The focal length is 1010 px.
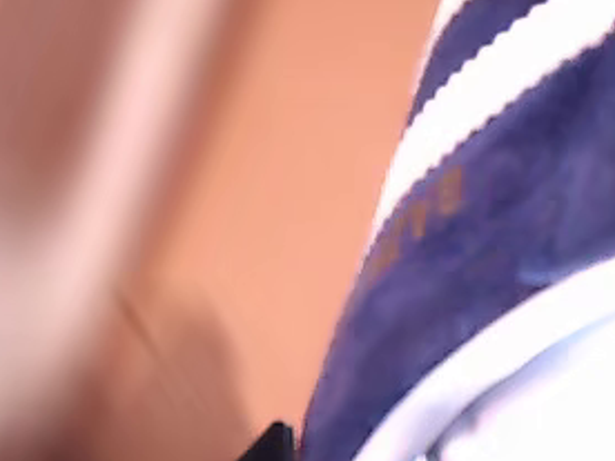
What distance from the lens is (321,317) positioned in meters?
0.372

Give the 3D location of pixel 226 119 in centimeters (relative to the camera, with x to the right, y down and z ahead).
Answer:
(-3.3, -4.6, 41.6)

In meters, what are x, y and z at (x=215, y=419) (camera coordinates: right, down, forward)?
(-0.035, 0.073, 0.388)

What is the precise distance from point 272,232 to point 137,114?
3.47 inches

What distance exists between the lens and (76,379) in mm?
429

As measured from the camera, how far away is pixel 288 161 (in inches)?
15.55

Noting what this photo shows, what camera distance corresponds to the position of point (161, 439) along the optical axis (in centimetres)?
40.0

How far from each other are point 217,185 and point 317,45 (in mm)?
69

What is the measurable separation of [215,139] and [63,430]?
13.9cm

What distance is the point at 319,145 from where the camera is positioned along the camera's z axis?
0.388m

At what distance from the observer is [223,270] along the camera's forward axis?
1.315 feet

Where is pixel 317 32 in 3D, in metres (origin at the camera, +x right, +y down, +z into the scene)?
(0.004, -0.078, 0.399)

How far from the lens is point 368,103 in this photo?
14.97 inches

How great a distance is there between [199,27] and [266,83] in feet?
0.147

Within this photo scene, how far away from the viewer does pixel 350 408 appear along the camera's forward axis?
0.096 meters

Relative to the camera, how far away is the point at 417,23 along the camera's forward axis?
1.237 feet
